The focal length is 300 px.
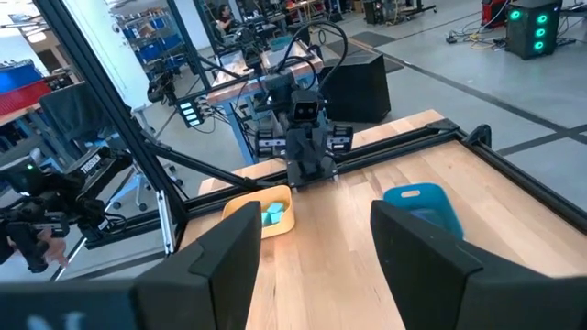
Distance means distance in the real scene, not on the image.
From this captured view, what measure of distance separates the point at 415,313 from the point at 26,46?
16.769 ft

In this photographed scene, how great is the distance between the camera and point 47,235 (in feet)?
1.979

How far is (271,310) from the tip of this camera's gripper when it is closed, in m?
0.437

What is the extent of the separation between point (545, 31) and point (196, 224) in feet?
12.249

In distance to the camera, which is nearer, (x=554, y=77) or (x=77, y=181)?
(x=77, y=181)

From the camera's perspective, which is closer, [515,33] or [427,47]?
[515,33]

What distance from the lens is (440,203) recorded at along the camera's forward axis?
0.525 m

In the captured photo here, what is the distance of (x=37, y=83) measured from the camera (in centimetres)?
315.6

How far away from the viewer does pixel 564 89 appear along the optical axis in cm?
232.9

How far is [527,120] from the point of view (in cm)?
211.6

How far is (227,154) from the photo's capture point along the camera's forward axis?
2.815 metres

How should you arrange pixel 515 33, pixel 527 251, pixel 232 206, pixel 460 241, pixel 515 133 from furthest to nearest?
pixel 515 33 → pixel 515 133 → pixel 232 206 → pixel 527 251 → pixel 460 241

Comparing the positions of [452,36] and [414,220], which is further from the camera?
[452,36]

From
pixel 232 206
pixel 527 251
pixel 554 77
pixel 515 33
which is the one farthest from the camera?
pixel 515 33

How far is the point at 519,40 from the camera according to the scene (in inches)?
120.52

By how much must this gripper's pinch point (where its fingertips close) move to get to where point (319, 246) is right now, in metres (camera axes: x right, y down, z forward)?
(0.041, 0.141, 0.462)

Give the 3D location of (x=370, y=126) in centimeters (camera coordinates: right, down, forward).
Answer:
(68.9, -32.2, 265.4)

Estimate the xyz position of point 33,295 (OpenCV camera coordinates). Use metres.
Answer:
(-0.030, 0.015, 0.034)

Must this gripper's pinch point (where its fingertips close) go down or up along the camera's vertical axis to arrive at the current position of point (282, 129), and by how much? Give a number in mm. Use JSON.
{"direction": "up", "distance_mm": 81}

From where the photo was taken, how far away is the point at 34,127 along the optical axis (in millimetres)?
3093

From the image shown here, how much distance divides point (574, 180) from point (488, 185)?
1488mm

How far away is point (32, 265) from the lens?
59.3cm

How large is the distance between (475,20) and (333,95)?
3413mm

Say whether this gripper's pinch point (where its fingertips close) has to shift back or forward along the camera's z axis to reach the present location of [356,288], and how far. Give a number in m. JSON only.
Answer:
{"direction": "forward", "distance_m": 0.363}

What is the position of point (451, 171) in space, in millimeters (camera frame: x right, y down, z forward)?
(341, 19, 635)

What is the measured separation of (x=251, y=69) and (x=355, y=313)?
1785 mm

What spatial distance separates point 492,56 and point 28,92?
16.466 ft
